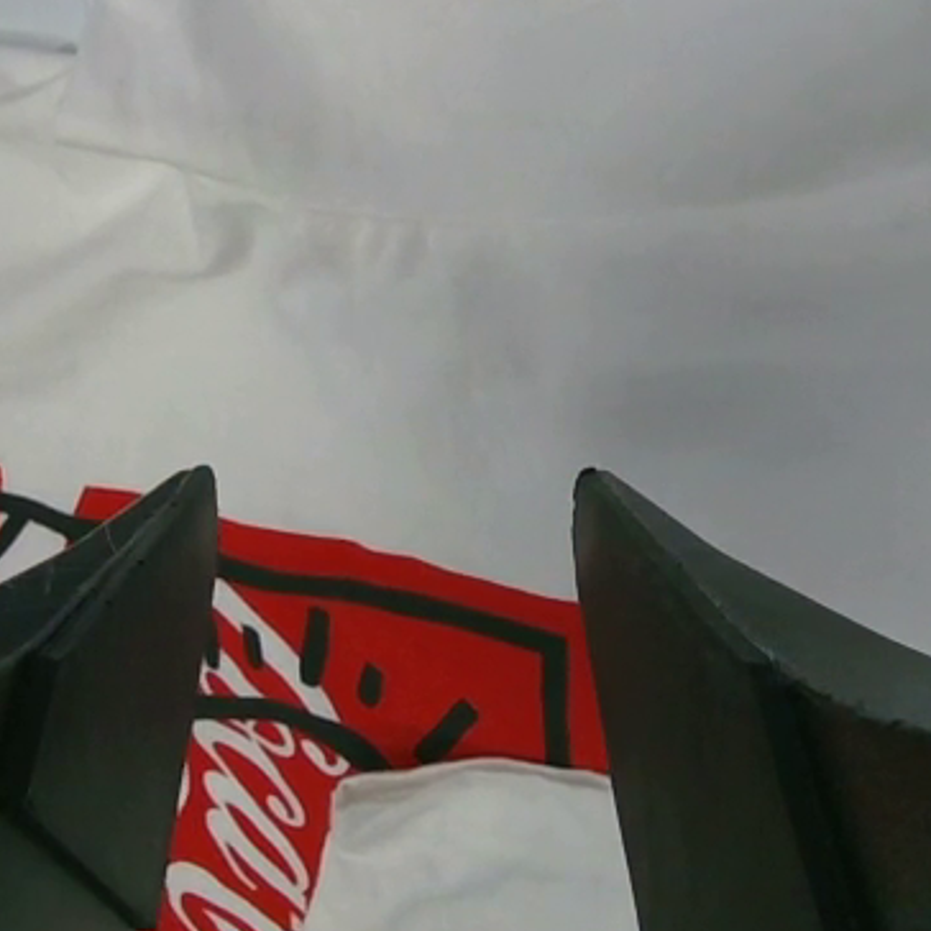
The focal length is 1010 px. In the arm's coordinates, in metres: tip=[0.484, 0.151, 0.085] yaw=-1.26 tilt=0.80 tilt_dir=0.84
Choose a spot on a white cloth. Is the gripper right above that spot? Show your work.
White cloth: pixel (479, 865)
Spot straight below the gripper: (549, 398)
Error right in the image ≈ -0.017 m
Error up in the image ≈ -0.123 m
Image right, in the arm's axes = (cos(yaw), sin(yaw)) = (cos(-1.26), sin(-1.26)) = (0.306, -0.952)
Image up, in the arm's axes = (-sin(yaw), cos(yaw)) = (0.952, 0.306)
Move = error right × image right + error up × image up = -0.017 × (0.306, -0.952) + (-0.123) × (0.952, 0.306) = (-0.122, -0.021) m
Target = tip + move = (0.484, 0.151) + (-0.122, -0.021) = (0.362, 0.130) m
Length of the move = √((-0.122)² + (-0.021)²) = 0.124 m
Lined up (within 0.02 m)? 0.124 ≥ 0.02, so no
